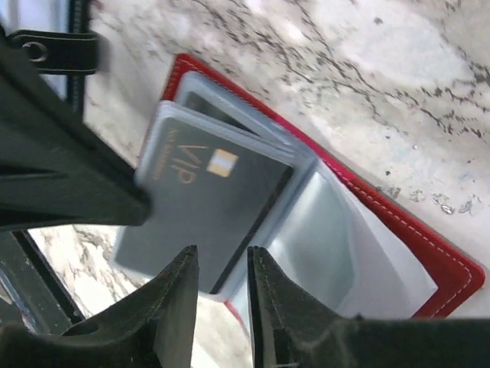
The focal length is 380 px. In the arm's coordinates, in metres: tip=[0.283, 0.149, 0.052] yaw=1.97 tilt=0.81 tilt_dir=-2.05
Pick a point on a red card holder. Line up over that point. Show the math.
Red card holder: pixel (457, 275)
Where the gripper would land: (259, 235)
Error right in the image ≈ 0.077 m
Error up in the image ≈ -0.004 m
Image right, in the arm's axes = (cos(yaw), sin(yaw)) = (cos(1.97), sin(1.97)) = (-0.389, 0.921)
Image up, in the arm's axes = (-sin(yaw), cos(yaw)) = (-0.921, -0.389)
Move = error right · image right + error up · image up = 0.077 · (-0.389, 0.921) + (-0.004) · (-0.921, -0.389) = (-0.026, 0.072) m
New position = tip + move = (0.283, 0.149) + (-0.026, 0.072) = (0.257, 0.221) m
Distance to move = √((-0.026)² + 0.072²) = 0.077 m
Already lined up (within 0.02 m)? 0.077 ≥ 0.02, so no
